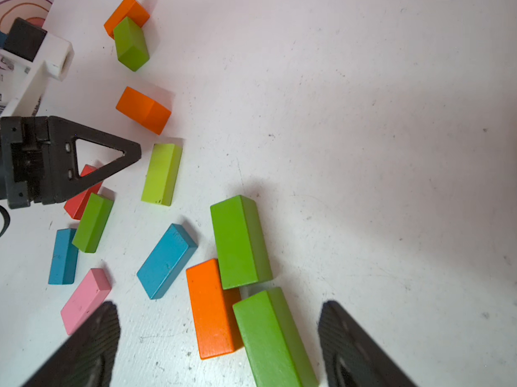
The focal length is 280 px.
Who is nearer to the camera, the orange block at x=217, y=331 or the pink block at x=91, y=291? Should be the orange block.
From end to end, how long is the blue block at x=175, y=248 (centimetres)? It's 6.4 cm long.
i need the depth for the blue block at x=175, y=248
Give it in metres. Looks like 0.257 m.
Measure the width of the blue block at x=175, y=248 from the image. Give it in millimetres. Approximately 33 mm.
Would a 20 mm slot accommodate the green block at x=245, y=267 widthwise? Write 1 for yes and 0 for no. 0
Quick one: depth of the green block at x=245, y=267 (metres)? The depth is 0.202 m.
